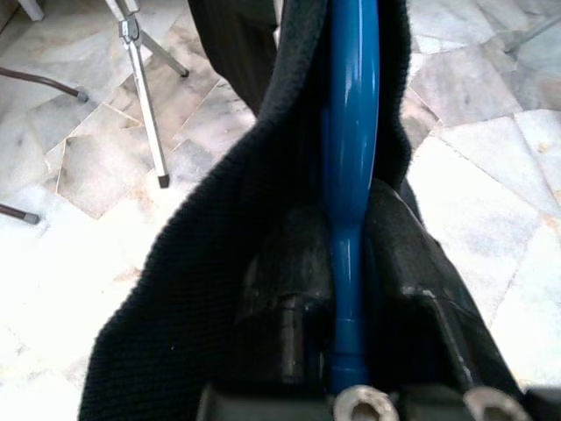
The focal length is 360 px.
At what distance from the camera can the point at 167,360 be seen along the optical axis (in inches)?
2.69

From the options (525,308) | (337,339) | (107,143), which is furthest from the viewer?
(107,143)

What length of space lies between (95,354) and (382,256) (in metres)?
0.06

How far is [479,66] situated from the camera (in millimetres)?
1145

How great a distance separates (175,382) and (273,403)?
0.03m

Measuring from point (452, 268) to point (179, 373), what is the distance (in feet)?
0.18

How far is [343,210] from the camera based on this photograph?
6.8 cm

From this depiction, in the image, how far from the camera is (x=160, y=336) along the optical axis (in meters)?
0.07

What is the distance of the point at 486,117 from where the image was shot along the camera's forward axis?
1024 mm

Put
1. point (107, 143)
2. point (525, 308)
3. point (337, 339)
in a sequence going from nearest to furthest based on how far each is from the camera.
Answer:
point (337, 339)
point (525, 308)
point (107, 143)

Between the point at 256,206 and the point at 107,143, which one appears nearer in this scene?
the point at 256,206

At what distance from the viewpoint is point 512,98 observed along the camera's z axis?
3.466 ft

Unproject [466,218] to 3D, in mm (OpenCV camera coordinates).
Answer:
(458, 35, 860)

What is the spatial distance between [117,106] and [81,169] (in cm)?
26.5

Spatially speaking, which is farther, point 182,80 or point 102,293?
point 182,80

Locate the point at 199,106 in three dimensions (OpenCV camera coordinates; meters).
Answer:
(-0.257, -0.315, 1.136)

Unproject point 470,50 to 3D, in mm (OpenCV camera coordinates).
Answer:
(648, -523, 1191)

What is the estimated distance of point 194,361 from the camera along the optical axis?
70 millimetres

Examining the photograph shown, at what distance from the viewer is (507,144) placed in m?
0.97

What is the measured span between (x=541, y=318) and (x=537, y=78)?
2.530 feet

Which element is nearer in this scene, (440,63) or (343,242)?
(343,242)

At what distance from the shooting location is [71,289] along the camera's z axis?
0.83m

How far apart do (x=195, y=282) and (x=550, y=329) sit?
90.2cm
